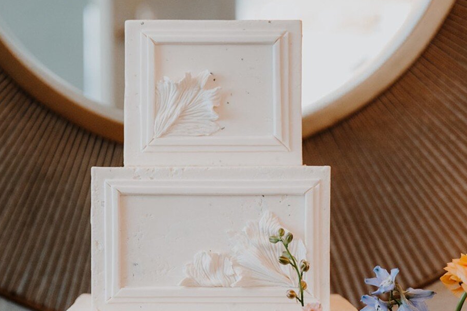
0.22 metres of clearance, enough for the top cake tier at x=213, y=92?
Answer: yes
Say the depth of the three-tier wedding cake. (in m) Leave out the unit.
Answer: 0.896
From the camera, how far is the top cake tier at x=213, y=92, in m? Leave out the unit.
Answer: 0.902
